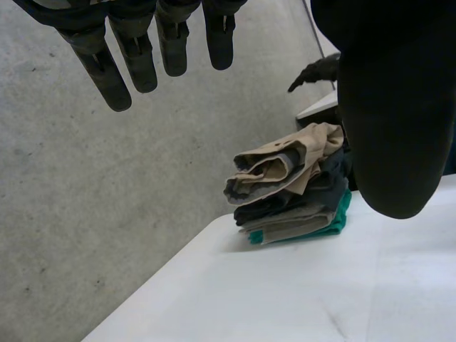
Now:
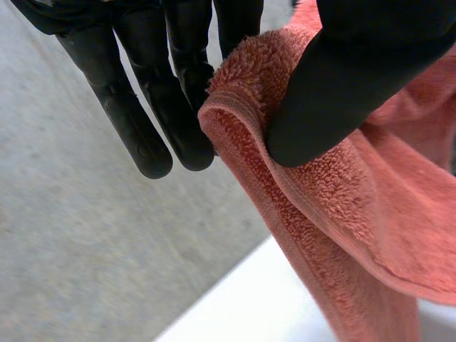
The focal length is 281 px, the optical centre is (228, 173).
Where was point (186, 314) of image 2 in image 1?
out of view
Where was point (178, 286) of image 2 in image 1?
out of view
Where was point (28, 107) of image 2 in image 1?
out of view
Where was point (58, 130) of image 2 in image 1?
out of view
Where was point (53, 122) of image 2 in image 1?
out of view
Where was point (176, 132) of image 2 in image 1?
moved
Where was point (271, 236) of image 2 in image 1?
[129, 298]
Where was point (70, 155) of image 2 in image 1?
out of view
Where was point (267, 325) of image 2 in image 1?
out of view
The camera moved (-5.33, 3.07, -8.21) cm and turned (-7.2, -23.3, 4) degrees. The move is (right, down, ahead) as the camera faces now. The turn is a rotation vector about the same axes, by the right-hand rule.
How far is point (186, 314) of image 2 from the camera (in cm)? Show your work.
Match in image 1: out of view, so can't triangulate
Depth ≈ 66.6 cm
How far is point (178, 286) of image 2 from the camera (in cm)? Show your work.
Match in image 1: out of view, so can't triangulate
Depth ≈ 68.3 cm
